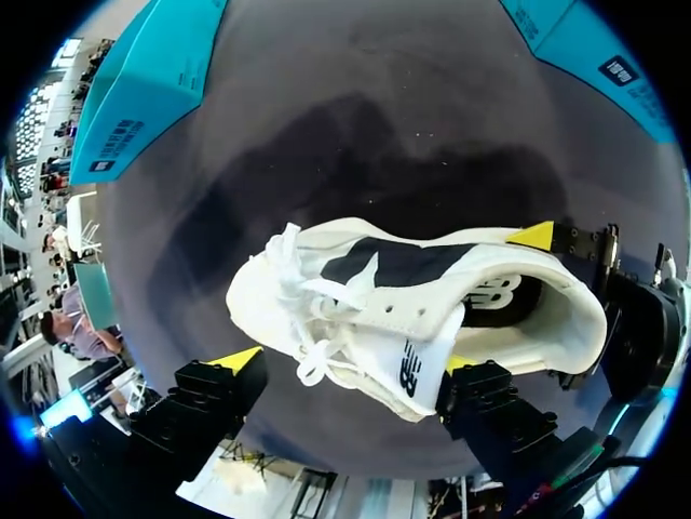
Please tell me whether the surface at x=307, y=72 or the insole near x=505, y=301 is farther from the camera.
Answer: the surface at x=307, y=72
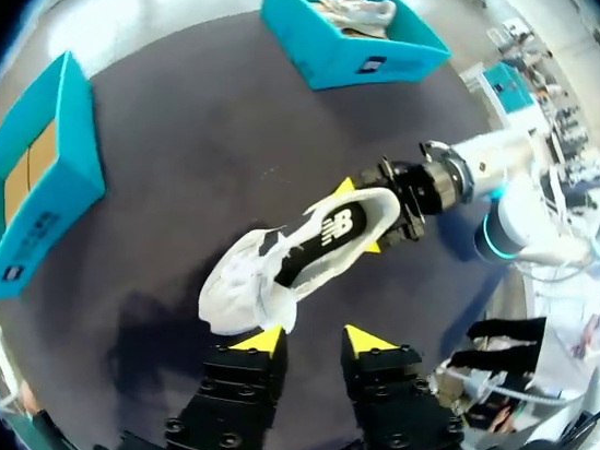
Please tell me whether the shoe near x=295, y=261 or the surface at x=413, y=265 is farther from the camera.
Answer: the surface at x=413, y=265
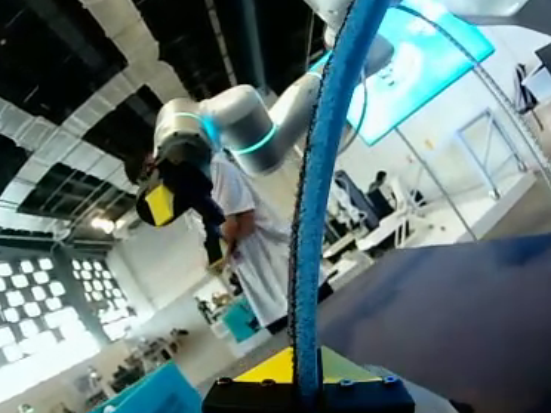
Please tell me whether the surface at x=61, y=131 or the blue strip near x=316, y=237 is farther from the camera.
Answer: the surface at x=61, y=131
